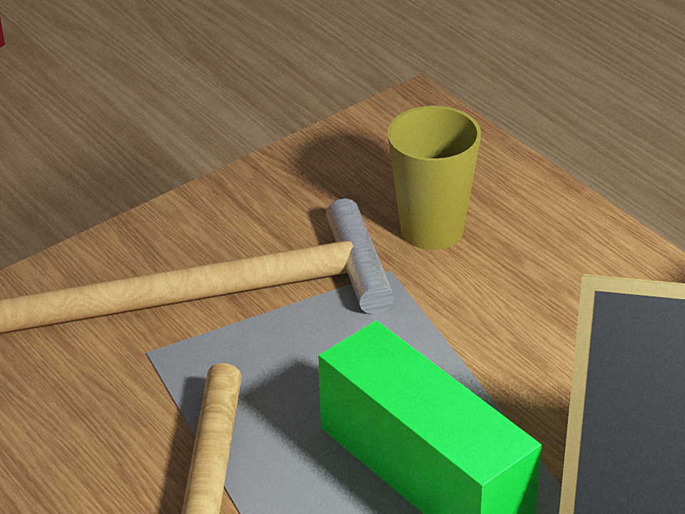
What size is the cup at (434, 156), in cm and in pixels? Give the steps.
True span ~ 11.3 cm
Endpoints: (434, 106), (434, 249)
Span in pixels = 249 - 106 = 143 px
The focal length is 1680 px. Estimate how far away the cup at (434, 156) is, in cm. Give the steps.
Depth = focal length * true span / span in pixels = 1680 * 11.3 / 143 = 132.8 cm
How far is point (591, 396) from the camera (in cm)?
104.7
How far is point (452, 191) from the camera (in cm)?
129.0
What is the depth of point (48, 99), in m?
2.63
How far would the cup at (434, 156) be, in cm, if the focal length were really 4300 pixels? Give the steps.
Depth = focal length * true span / span in pixels = 4300 * 11.3 / 143 = 339.8 cm
